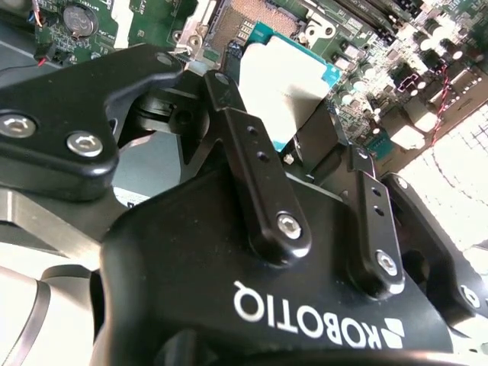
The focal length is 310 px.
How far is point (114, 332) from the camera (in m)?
0.05
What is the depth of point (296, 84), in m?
0.13
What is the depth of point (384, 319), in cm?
6.4
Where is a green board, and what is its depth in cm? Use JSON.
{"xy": [365, 69], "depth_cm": 23.1}
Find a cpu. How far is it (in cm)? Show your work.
Location: (286, 76)
Edge pixels: (241, 57), (311, 112)
Size in pixels = sqrt((311 - 241)**2 + (112 - 57)**2) = 89 px
True size ~ 4.0 cm
Distance = focal length * true size / size in pixels = 310 * 4.0 / 89 = 13.9 cm
